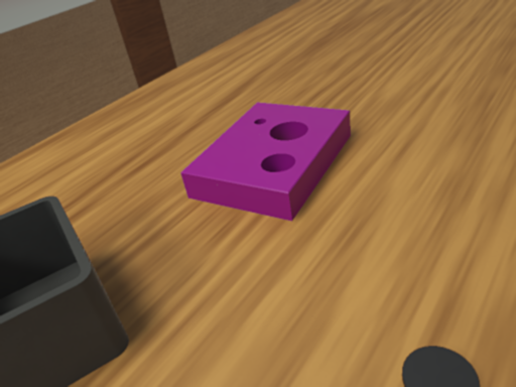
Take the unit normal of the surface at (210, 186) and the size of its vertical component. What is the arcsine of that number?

about 0 degrees

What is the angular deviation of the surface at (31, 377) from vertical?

about 0 degrees

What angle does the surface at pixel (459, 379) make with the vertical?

about 90 degrees

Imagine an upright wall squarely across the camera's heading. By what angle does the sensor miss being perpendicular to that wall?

about 55 degrees

